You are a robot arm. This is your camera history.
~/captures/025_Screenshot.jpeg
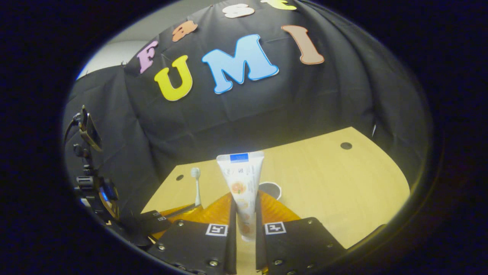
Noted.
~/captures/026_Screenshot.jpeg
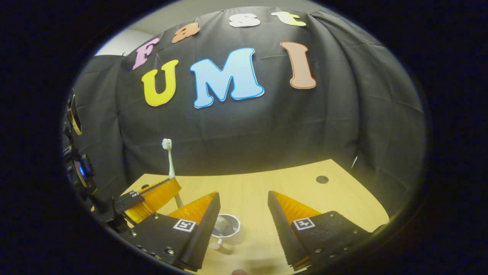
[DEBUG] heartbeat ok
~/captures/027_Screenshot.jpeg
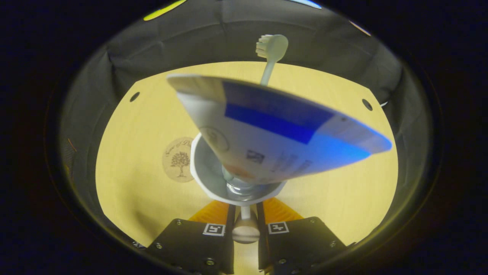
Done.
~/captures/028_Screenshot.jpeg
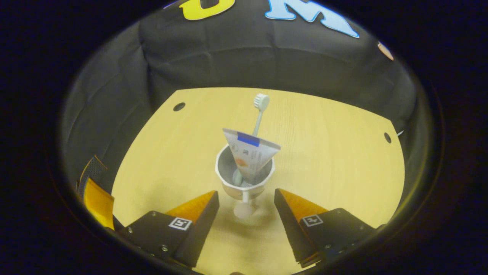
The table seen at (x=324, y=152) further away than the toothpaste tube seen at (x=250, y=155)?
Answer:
yes
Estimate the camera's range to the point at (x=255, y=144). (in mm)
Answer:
100
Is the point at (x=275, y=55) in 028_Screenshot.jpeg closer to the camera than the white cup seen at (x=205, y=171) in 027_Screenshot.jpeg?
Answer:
no
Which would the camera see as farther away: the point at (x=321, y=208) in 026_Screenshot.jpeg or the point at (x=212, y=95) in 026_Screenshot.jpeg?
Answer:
point at (x=212, y=95) in 026_Screenshot.jpeg
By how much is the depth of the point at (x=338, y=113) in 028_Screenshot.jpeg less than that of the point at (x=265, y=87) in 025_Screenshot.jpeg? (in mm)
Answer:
213
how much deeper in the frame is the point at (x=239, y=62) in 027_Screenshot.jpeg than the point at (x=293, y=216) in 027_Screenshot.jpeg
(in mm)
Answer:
246
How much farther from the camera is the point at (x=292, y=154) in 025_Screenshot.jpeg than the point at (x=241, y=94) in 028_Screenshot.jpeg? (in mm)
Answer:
75
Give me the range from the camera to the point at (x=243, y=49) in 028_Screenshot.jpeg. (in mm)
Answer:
363
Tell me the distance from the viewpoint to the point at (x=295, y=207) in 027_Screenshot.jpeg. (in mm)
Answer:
158
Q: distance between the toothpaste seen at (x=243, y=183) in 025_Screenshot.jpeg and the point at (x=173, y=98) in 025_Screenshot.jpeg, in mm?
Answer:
793
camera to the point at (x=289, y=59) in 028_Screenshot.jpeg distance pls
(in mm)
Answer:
346
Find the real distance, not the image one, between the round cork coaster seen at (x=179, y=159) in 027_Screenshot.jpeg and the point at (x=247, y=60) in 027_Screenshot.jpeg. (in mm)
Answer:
453
